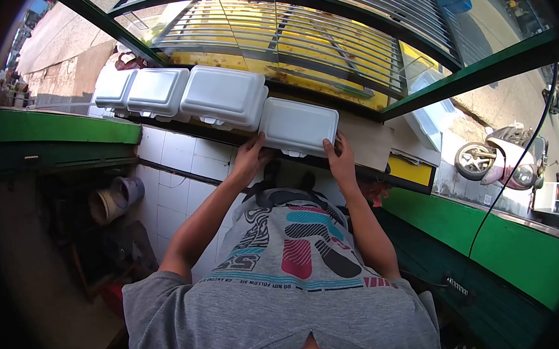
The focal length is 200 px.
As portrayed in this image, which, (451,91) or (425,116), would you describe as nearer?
(451,91)

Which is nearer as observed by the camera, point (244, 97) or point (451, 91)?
point (451, 91)

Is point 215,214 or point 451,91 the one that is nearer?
point 451,91

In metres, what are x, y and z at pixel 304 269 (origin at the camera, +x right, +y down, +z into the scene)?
(0.030, 0.117, 0.222)

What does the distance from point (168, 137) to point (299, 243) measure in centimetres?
142.9

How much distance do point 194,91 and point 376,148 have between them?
0.489 m

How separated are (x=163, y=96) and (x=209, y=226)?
31.5 cm

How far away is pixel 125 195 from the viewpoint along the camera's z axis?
1245 mm

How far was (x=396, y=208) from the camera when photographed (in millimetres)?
798

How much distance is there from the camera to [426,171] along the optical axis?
51.5cm

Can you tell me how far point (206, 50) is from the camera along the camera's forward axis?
386 mm

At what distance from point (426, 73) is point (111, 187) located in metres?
1.995

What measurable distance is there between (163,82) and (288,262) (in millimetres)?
462

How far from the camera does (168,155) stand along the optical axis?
53.37 inches

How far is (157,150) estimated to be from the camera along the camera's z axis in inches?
52.88

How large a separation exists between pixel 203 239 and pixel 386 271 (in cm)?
38.5

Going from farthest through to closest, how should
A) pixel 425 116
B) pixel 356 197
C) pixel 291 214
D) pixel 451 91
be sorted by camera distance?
pixel 425 116 → pixel 356 197 → pixel 291 214 → pixel 451 91

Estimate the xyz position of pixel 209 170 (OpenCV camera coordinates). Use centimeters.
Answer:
(-50.3, -2.5, 137.1)

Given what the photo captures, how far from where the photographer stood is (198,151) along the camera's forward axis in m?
1.348

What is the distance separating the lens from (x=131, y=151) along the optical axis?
4.156ft

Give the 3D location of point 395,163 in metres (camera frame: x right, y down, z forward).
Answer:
(0.339, -0.028, 0.509)

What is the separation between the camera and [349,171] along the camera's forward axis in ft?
1.390

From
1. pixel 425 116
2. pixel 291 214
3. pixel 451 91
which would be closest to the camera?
pixel 451 91
